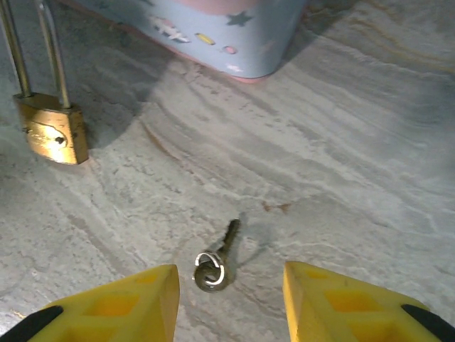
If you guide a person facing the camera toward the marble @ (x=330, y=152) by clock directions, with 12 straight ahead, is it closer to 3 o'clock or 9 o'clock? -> 9 o'clock
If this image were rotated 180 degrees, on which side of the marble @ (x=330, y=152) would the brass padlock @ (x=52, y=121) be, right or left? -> right
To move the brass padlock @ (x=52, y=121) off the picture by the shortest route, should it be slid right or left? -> left
